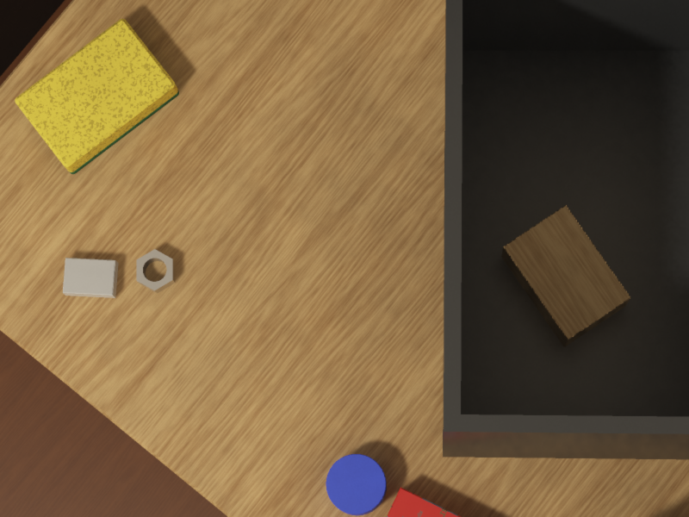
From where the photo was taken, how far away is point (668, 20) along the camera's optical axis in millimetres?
1365

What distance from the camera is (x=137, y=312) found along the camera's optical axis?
143.0 centimetres

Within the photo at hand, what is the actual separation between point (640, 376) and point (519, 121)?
0.654ft

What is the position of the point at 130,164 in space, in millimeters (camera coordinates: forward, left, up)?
(1448, 153, 67)

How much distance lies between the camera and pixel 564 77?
1441 millimetres

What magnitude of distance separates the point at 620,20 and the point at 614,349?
22.8cm

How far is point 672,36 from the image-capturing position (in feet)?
4.608

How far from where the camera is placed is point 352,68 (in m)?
1.452

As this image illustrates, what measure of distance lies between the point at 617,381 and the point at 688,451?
0.338ft

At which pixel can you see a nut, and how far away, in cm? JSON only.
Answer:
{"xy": [152, 258], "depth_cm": 142.4}

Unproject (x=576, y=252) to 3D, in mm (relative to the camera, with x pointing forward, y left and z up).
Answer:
(1377, -158, 4)

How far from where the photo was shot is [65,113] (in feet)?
4.683

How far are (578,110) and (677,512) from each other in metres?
0.290

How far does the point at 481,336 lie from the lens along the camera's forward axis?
1.413 meters

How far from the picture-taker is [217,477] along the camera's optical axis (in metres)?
1.408

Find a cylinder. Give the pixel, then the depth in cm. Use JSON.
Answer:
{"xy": [356, 484], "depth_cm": 137.7}
